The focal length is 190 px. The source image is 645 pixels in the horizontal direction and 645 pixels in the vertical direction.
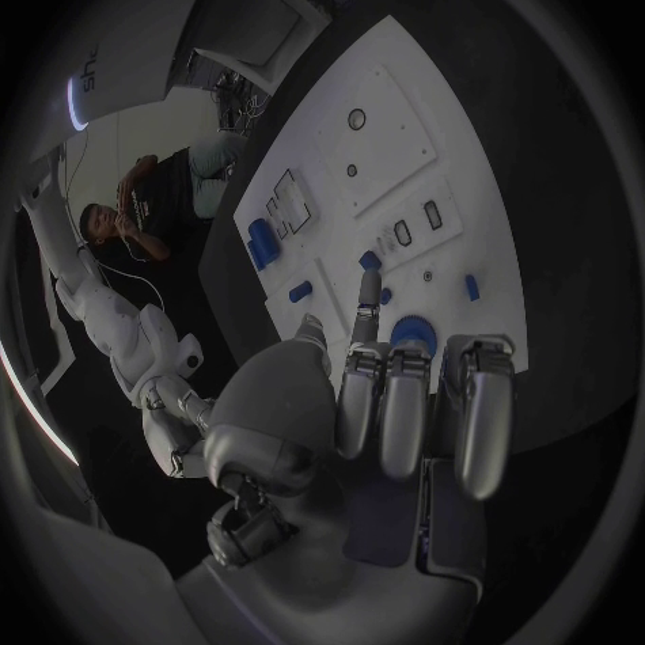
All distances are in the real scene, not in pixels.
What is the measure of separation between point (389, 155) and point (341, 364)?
0.803 feet

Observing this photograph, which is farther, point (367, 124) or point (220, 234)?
point (220, 234)

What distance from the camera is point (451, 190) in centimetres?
14.3

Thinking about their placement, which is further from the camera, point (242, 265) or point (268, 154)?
point (242, 265)

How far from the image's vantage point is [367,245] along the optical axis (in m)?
0.210

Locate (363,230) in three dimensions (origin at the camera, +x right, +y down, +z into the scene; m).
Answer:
(0.048, -0.087, 0.206)

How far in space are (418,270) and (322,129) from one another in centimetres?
18.1

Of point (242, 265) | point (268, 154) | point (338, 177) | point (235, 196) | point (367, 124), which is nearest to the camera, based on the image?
point (367, 124)

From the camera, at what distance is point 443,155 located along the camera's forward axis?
5.29 inches

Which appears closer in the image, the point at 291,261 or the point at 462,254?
the point at 462,254

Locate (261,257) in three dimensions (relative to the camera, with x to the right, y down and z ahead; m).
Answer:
(-0.100, -0.085, 0.289)

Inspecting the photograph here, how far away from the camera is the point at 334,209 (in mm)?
223

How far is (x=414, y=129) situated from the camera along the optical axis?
134 mm

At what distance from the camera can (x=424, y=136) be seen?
0.433ft

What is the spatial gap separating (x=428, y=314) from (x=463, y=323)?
0.144 feet

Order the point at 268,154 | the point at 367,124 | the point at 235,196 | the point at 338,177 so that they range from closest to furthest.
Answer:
1. the point at 367,124
2. the point at 338,177
3. the point at 268,154
4. the point at 235,196

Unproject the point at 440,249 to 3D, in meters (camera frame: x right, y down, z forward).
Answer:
(0.126, -0.063, 0.169)

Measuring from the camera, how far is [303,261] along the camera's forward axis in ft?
0.920

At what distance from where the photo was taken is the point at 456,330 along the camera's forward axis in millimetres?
184

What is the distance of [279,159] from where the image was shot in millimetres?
239

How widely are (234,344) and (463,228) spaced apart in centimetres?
59.4

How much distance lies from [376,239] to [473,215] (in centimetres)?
10.9

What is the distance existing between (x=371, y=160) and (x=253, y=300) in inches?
12.92
